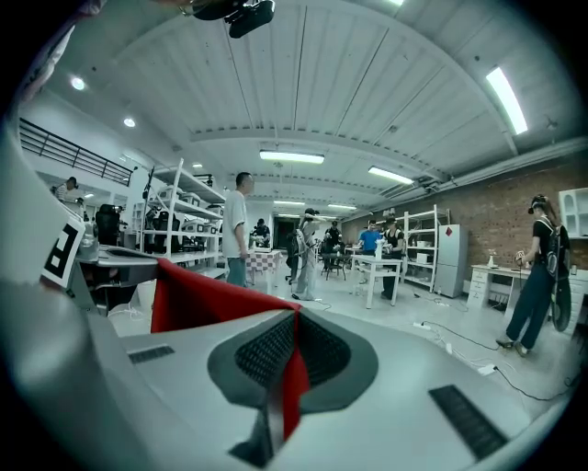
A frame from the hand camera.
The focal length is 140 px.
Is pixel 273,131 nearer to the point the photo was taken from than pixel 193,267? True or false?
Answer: true
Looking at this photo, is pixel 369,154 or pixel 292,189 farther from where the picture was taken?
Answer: pixel 292,189
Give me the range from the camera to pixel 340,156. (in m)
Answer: 2.76 metres
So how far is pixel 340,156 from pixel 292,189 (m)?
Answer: 2.27 metres
